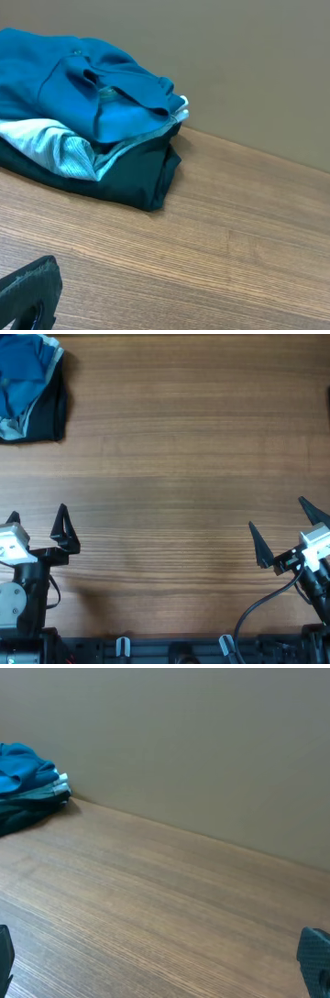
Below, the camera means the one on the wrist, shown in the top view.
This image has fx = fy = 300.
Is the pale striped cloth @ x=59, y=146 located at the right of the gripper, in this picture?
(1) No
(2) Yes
1
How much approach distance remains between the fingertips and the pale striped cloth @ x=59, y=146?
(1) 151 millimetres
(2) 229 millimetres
2
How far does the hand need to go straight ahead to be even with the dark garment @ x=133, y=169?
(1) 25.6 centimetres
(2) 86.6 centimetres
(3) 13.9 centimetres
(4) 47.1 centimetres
1
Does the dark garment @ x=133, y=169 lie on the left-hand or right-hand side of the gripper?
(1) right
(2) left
2
